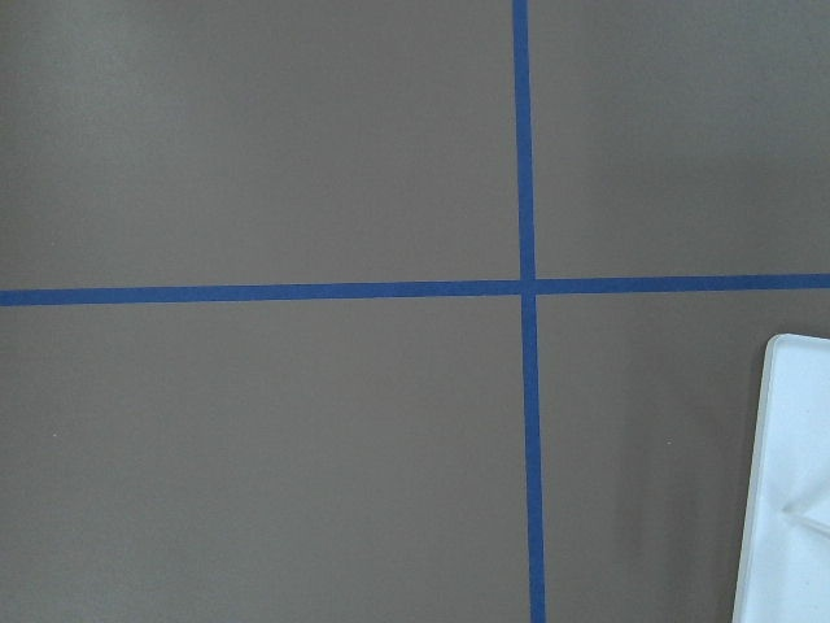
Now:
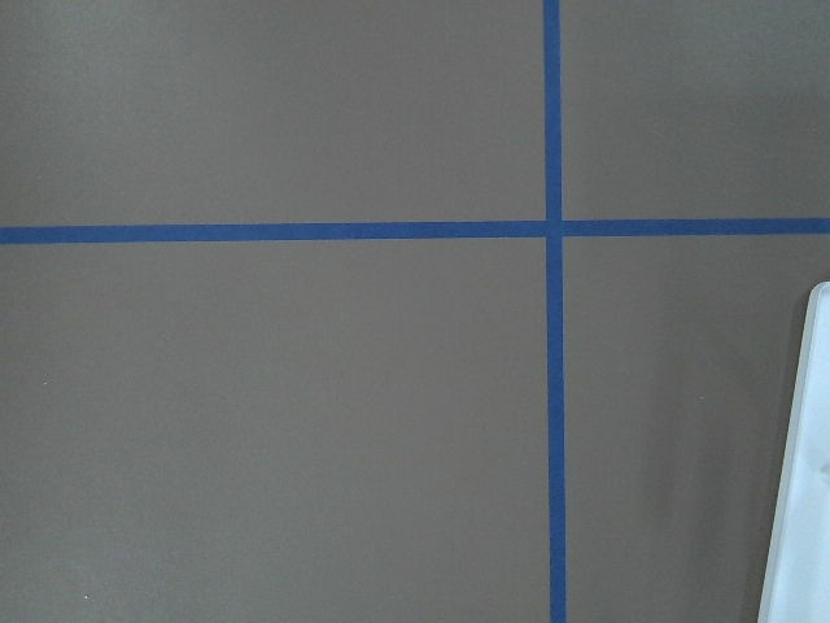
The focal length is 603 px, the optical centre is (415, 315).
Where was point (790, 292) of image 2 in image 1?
[748, 343]
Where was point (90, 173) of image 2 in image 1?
[99, 239]
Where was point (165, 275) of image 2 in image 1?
[167, 333]
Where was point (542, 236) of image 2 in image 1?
[518, 294]
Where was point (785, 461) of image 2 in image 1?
[748, 502]
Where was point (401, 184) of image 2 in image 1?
[387, 247]
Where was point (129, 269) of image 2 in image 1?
[134, 327]
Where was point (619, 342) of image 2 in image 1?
[590, 391]
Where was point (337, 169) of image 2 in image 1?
[328, 234]
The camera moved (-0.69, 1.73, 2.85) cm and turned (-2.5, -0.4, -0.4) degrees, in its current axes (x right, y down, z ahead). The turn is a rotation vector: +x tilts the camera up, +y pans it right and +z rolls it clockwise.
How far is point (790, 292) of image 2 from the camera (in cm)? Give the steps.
Match in image 1: (748, 343)
Lens distortion: small
Corrected for the turn = (748, 343) rotated by (2.5, 0.4, 0.4) degrees = (753, 319)
Parallax in x = 753 − 790 = -37 px
Pixels from centre = 753 − 415 = 338 px
Depth = (focal length × move right − pixels from centre × move ahead) ÷ parallax = (603 × (-0.69) − 338 × 2.85) ÷ (-37) = (-416.07 − 963.3) ÷ (-37) = -1379.37 ÷ (-37) = 37.3 cm
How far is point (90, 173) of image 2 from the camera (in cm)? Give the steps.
Match in image 1: (99, 239)
Lens distortion: small
Corrected for the turn = (99, 239) rotated by (2.5, 0.4, 0.4) degrees = (103, 210)
Parallax in y = 210 − 173 = 37 px
Pixels from centre = 210 − 315 = -105 px
Depth = (focal length × move down − pixels from centre × move ahead) ÷ parallax = (603 × 1.73 − (-105) × 2.85) ÷ 37 = (1043.19 − (-299.25)) ÷ 37 = 1342.44 ÷ 37 = 36.3 cm
